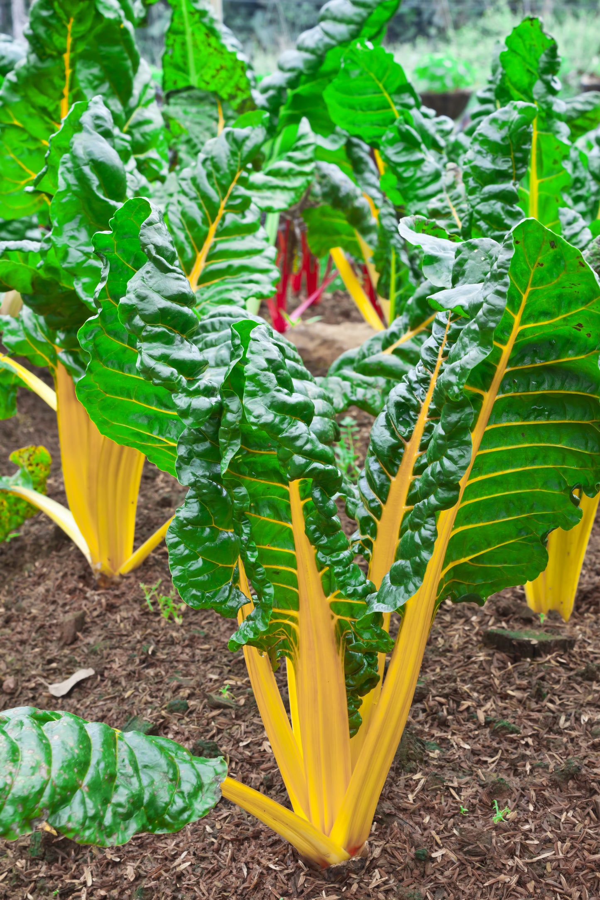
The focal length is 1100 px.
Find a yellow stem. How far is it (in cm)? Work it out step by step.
Pixel: (407, 650)
Endpoints: (349, 848), (529, 285)
Span in the image = √((529 − 349)² + (848 − 285)²) = 591 px
Real span ≈ 37.4 cm
Depth = focal length × real span / span in the image = 1100 × 37.4 / 591 = 69.6 cm
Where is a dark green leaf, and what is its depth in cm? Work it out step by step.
Pixel: (120, 351)
Endpoints: (117, 211), (155, 464)
Span in the image = √((155 − 117)² + (464 − 211)²) = 256 px
Real span ≈ 17.2 cm
Depth = focal length × real span / span in the image = 1100 × 17.2 / 256 = 73.9 cm
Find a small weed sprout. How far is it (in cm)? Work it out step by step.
Pixel: (347, 448)
Endpoints: (346, 416), (352, 480)
Span in the image = √((352 − 346)² + (480 − 416)²) = 64 px
Real span ≈ 7.6 cm
Depth = focal length × real span / span in the image = 1100 × 7.6 / 64 = 130.6 cm
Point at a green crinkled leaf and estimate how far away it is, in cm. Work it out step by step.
Pixel: (246, 465)
Endpoints: (149, 221), (351, 728)
Span in the image = √((351 − 149)² + (728 − 221)²) = 546 px
Real span ≈ 33.3 cm
Depth = focal length × real span / span in the image = 1100 × 33.3 / 546 = 67.1 cm
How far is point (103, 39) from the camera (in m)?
1.02
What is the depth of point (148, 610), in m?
1.00
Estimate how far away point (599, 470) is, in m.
0.70
